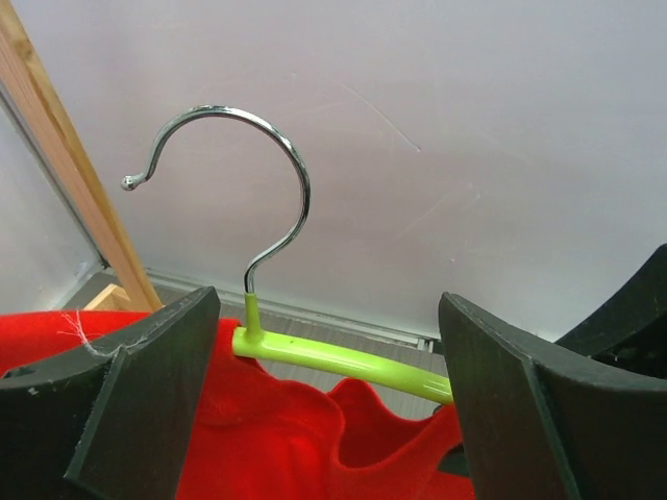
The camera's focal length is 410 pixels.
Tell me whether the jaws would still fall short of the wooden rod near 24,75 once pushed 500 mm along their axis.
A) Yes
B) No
B
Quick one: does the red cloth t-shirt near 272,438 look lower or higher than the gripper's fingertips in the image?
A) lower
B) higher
A
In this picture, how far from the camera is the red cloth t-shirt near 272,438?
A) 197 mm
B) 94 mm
A
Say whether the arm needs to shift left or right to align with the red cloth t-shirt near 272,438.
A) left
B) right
A
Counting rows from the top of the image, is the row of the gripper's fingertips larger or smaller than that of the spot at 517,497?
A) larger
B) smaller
B
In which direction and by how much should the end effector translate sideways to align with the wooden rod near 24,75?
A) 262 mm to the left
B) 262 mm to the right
A
